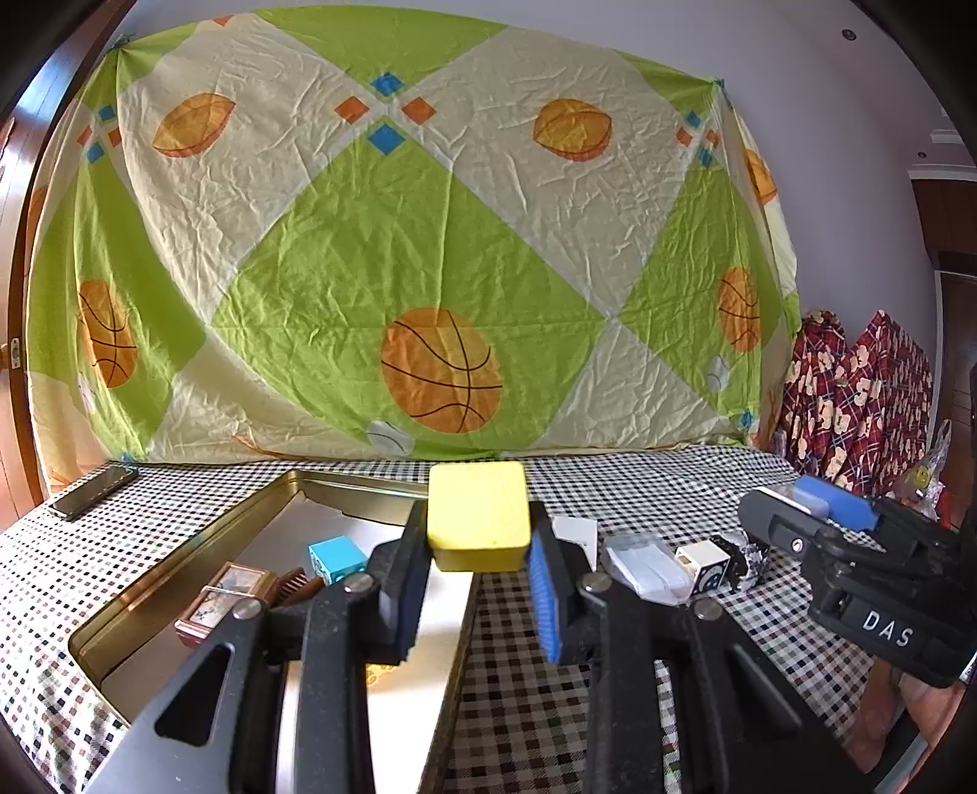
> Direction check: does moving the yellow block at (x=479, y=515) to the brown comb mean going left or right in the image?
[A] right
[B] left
[B] left
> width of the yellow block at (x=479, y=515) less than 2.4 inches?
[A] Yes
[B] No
[A] Yes
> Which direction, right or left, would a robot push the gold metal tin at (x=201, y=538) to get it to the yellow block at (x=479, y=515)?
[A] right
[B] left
[A] right
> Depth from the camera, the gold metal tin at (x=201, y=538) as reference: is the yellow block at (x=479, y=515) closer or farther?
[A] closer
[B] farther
[A] closer
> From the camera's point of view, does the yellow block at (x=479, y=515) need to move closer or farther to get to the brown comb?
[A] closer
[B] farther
[B] farther
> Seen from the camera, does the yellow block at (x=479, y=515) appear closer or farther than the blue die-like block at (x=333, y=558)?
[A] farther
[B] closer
[B] closer
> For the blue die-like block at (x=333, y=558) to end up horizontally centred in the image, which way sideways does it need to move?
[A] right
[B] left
[A] right
